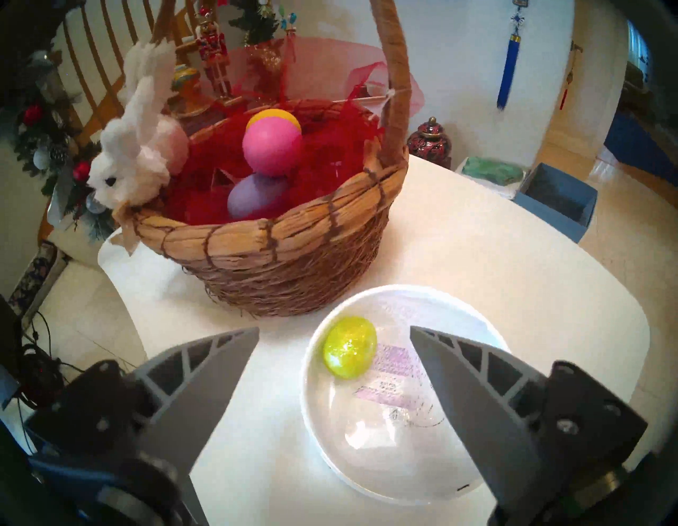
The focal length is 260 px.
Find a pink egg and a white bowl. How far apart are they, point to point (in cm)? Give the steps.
Pink egg: pixel (271, 143), depth: about 16.0 cm
White bowl: pixel (401, 455), depth: about 15.5 cm
Difference across the image: about 22.0 cm
Depth difference = 16.0 - 15.5 = 0.5 cm
Distance = sqrt(difference across the image^2 + depth difference^2) = sqrt(22.0^2 + 0.5^2) = 22.0 cm
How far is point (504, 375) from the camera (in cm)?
7.0
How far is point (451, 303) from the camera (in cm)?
18.2
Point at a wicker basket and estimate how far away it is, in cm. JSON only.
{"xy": [290, 263], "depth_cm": 17.5}
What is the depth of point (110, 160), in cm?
14.8
